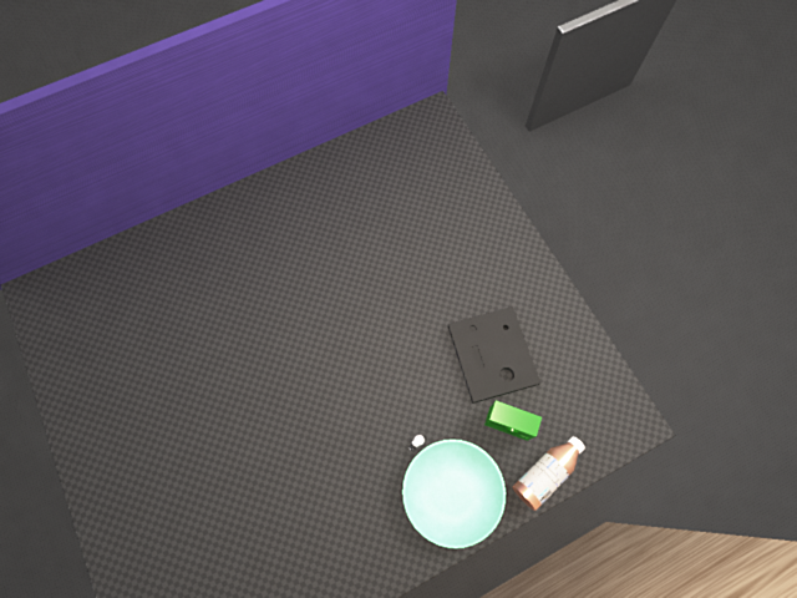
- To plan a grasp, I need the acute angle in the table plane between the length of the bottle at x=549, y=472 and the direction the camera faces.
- ~49°
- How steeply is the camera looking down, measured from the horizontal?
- ~70°
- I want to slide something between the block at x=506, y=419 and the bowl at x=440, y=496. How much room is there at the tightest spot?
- ~4.8 cm
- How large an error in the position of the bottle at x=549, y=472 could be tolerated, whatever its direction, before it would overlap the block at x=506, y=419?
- ~3.6 cm
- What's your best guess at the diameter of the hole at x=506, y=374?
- ~2.9 cm
